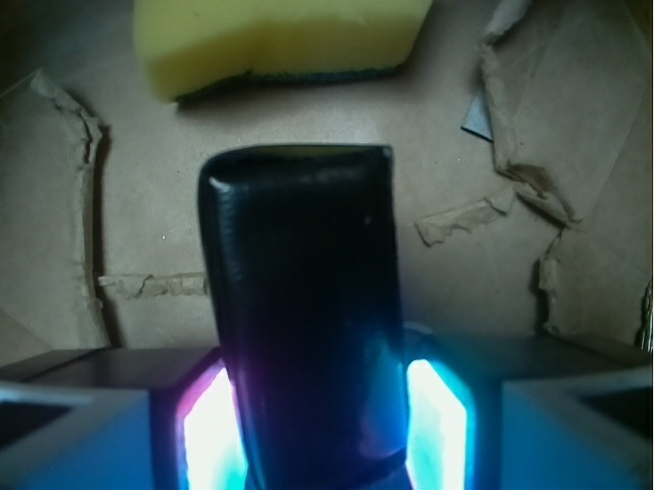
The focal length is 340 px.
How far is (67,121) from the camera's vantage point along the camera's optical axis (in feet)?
0.273

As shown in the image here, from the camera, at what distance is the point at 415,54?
0.081 metres

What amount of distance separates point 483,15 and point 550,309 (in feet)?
0.245

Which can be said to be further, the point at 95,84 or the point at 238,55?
the point at 95,84

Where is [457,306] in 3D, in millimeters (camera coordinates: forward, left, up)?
(79, -35, -13)

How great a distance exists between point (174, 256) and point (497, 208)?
7.9 centimetres

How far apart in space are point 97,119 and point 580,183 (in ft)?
0.395

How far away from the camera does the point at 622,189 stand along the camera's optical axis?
7.6 cm

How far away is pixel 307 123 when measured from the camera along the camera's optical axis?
0.082 meters

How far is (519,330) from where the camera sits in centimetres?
7.8

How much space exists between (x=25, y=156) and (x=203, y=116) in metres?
0.050

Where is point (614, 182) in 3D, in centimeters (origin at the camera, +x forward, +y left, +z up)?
(7.6, -7.4, 1.7)

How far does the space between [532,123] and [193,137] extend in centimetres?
8.3

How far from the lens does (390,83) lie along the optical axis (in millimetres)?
81

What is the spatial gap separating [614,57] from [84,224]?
141mm

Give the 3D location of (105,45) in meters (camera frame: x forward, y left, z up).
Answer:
(0.083, 0.054, 0.054)

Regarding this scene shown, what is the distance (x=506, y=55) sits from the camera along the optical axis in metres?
0.074

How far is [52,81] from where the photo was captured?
0.274 ft

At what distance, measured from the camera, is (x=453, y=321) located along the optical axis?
0.079 m
